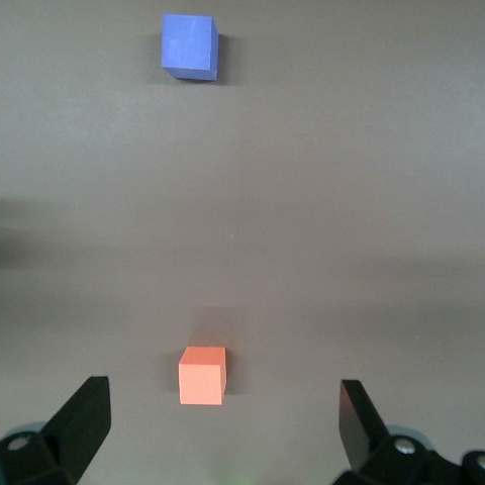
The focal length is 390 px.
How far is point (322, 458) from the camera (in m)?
0.641
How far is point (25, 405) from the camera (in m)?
0.640
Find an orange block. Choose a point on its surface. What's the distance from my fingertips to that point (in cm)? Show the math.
Where the fingertips would meet: at (228, 386), depth ≈ 16.4 cm
Orange block: at (201, 369), depth ≈ 55.5 cm
Forward = object depth - fingertip depth = 55.5 - 16.4 = 39.1 cm
Right of the fingertips ≈ -6.4 cm
Down from the fingertips ≈ 11.8 cm
Distance = √(forward² + right² + down²) = √(39.1² + (-6.4)² + 11.8²) = 41.3 cm
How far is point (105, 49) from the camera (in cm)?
52.6
